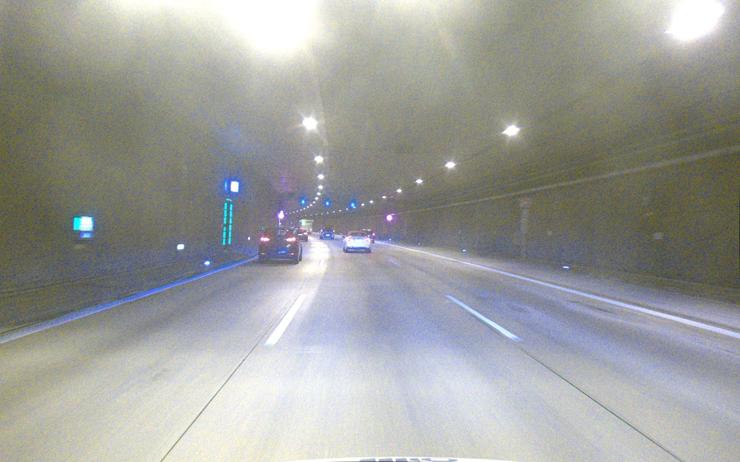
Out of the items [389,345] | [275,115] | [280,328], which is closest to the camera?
[389,345]

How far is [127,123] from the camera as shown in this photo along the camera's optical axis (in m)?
17.1

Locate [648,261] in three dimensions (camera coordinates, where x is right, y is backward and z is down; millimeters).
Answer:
(8959, -20477, 1090)

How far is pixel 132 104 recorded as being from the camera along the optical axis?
1748 cm

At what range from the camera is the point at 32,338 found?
341 inches

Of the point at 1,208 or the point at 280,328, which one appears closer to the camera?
the point at 280,328

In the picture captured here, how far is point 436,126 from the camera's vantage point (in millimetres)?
21571

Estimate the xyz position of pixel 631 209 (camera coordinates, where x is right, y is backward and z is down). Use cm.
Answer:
(896, -2179, -60)

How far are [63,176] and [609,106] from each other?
13870mm

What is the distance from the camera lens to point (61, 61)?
13.0 metres

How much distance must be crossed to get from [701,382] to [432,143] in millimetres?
20021

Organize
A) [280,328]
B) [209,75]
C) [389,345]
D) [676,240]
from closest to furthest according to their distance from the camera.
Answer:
1. [389,345]
2. [280,328]
3. [209,75]
4. [676,240]

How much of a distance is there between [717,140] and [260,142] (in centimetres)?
1839

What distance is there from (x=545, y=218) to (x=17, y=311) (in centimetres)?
2504

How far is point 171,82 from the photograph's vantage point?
1676cm

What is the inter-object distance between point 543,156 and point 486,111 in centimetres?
1009

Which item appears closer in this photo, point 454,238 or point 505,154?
point 505,154

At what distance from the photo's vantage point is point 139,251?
61.5 feet

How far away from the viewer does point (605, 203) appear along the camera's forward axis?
78.5ft

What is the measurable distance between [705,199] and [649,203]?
2903 millimetres

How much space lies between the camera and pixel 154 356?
752cm

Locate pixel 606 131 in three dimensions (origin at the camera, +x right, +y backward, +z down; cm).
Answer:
(772, -2086, -307)
